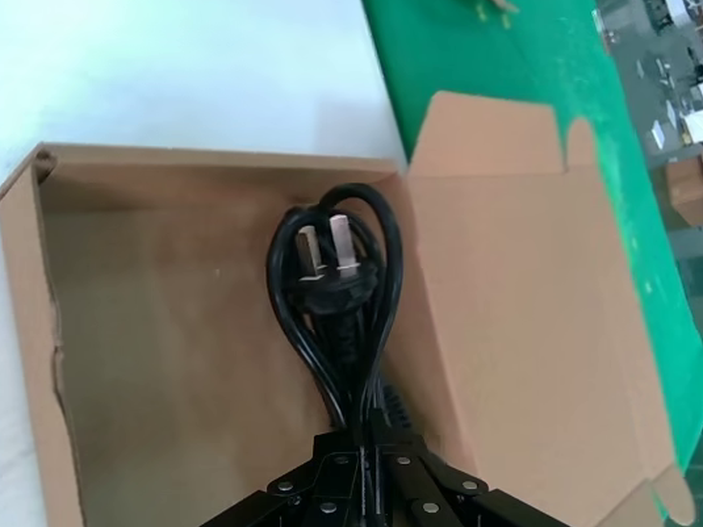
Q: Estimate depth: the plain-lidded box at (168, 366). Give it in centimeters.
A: 22.1 centimeters
